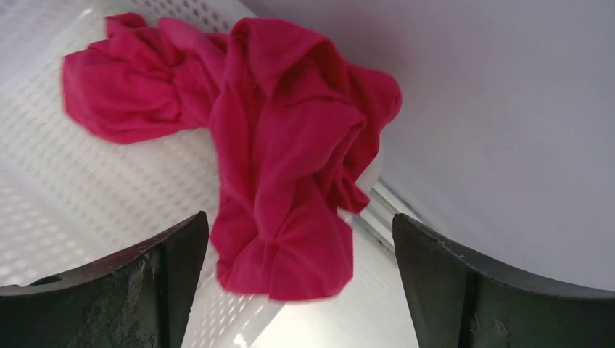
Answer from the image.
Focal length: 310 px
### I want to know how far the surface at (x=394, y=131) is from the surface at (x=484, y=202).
~4.7 inches.

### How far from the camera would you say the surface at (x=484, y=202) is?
~12.9 inches.

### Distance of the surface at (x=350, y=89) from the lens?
~6.9 inches.

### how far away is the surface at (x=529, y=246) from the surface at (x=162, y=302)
~14.4 inches.

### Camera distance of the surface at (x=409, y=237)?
~4.9 inches.

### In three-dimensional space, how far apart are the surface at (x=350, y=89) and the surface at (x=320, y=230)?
~3.2 inches.

